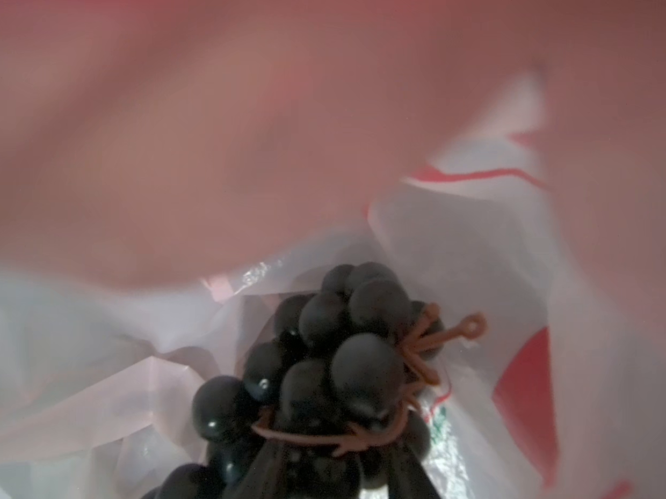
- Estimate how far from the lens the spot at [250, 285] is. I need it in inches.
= 6.3
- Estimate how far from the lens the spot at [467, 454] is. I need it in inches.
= 5.2
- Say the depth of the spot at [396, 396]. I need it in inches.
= 3.7
